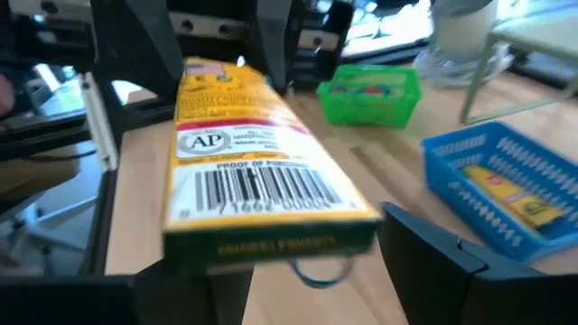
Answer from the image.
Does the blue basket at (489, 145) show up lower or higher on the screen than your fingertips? Higher.
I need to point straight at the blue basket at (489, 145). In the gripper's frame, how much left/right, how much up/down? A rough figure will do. Right 23 centimetres, down 5 centimetres.
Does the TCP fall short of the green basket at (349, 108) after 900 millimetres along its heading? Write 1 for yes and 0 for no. 0
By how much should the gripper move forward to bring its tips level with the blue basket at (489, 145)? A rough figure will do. Roughly 24 centimetres.
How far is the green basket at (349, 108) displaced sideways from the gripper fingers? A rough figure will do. Right 7 centimetres.
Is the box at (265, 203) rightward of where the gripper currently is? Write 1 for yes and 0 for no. 0
